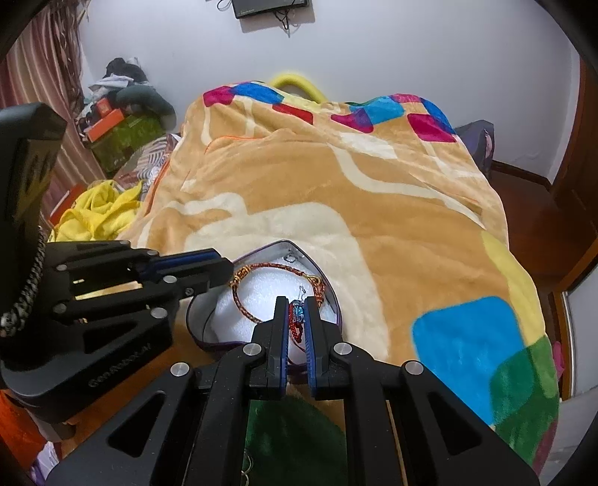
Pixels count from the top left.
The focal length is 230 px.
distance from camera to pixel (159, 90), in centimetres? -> approximately 120.0 centimetres
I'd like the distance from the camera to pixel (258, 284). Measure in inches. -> approximately 6.7 inches
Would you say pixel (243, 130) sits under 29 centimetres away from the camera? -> no
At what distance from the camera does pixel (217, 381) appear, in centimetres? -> approximately 6.1 centimetres
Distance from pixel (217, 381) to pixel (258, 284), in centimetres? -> approximately 10.9 centimetres
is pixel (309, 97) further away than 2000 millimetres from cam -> no
